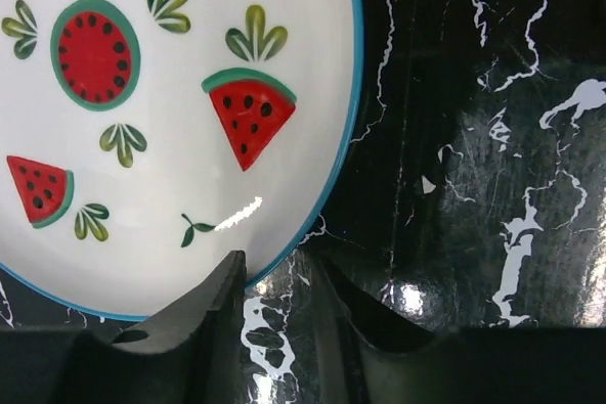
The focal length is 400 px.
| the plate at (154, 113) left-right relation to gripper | Left. |
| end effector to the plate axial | 50mm. |
